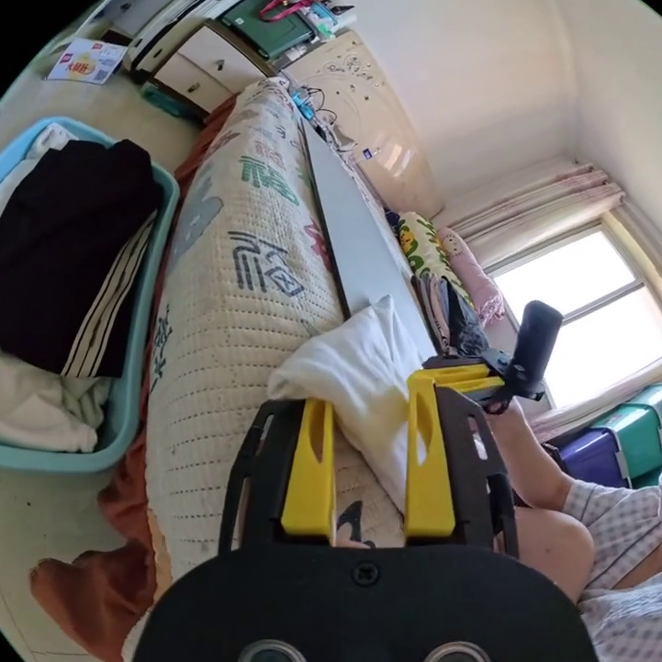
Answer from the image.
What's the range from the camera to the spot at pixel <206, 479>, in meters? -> 0.12
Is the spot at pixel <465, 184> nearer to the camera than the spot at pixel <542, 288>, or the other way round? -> spot at pixel <542, 288>
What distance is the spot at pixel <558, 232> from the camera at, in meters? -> 1.90
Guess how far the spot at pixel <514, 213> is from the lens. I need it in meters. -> 2.03
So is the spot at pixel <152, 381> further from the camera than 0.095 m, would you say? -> Yes.
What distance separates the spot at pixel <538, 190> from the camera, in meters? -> 1.92
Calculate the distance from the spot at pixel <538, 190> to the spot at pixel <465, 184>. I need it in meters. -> 0.82
